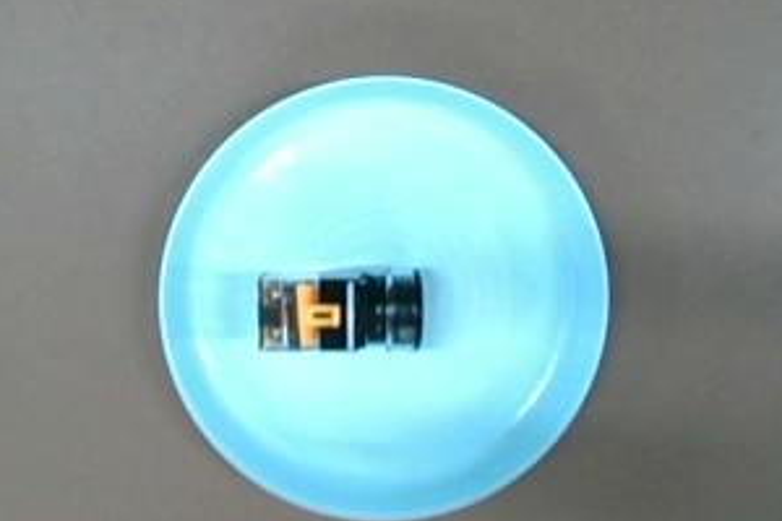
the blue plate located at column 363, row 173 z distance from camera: 42cm.
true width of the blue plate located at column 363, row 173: 19cm.
